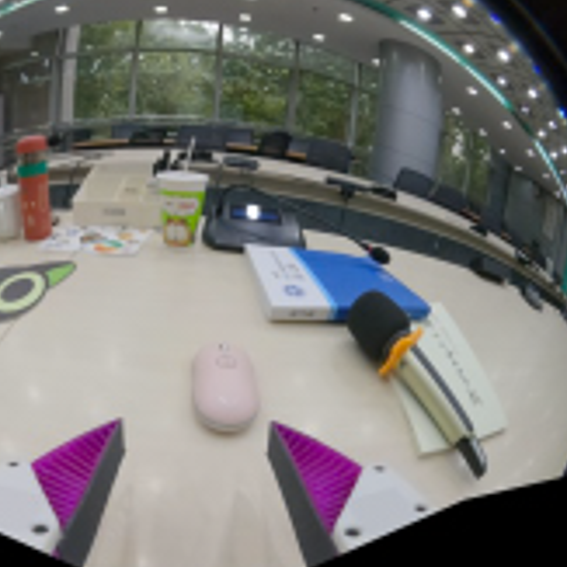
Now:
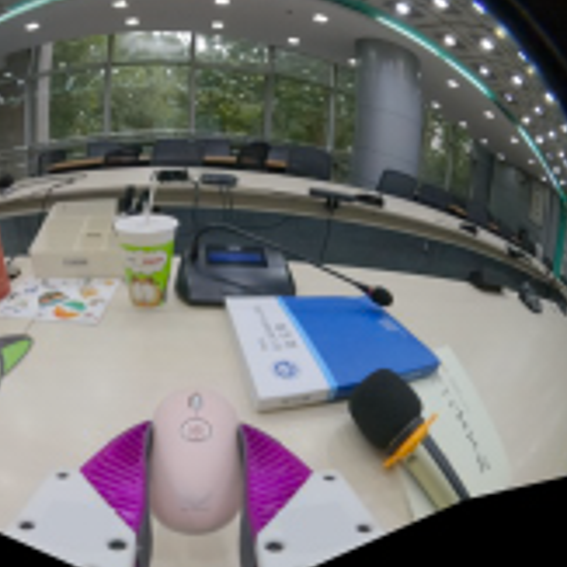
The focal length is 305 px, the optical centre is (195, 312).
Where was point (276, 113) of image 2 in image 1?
[300, 107]
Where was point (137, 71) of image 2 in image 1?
[162, 57]
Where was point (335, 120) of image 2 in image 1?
[357, 117]
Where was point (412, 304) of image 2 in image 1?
[410, 271]
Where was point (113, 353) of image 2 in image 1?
[148, 275]
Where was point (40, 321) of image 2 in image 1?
[82, 253]
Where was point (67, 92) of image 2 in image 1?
[92, 74]
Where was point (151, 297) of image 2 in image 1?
[182, 237]
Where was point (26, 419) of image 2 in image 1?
[70, 317]
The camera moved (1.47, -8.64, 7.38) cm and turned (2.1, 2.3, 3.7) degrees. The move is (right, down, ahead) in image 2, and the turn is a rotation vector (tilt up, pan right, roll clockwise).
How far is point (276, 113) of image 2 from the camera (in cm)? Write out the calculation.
Same point in image 1: (300, 107)
Lens distortion: too large to triangulate
Estimated depth ≈ 421.1 cm
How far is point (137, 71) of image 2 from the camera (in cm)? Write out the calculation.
Same point in image 1: (162, 57)
Lens distortion: too large to triangulate
Estimated depth ≈ 367.3 cm
